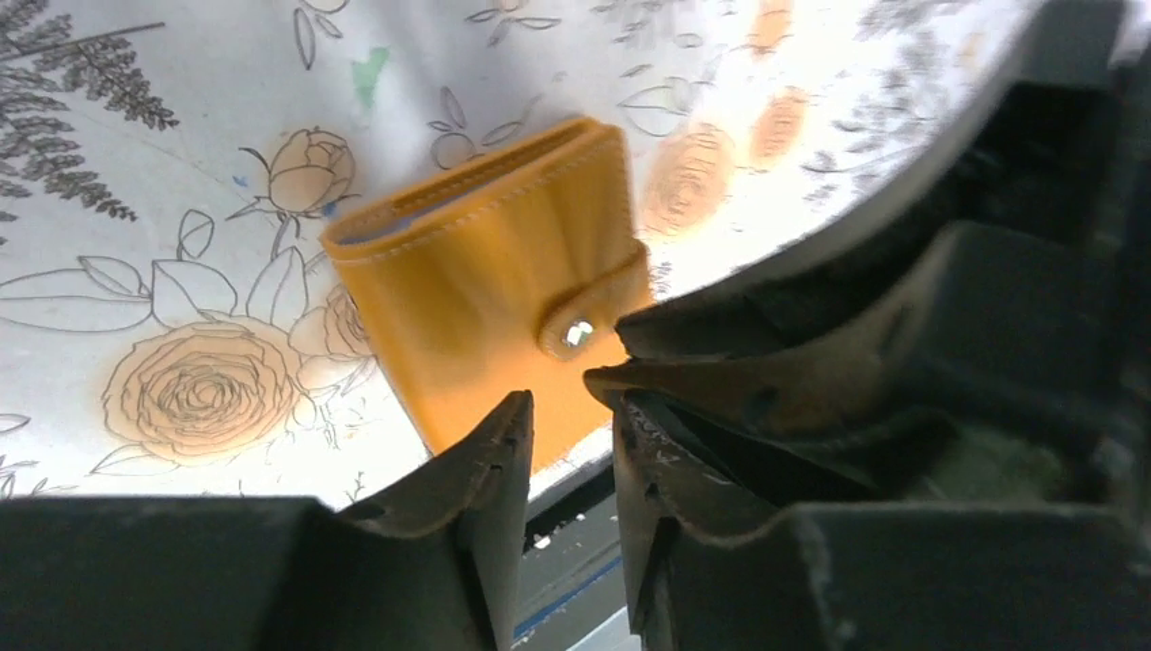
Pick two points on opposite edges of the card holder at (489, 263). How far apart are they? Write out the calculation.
Physical size: about 8.0 cm
Opposite edges: (384, 368), (647, 251)
Apparent size = sqrt((647 - 384)^2 + (368 - 251)^2) = 288 px
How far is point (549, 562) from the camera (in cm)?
27.0
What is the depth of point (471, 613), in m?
0.071
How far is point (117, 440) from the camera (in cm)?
12.7
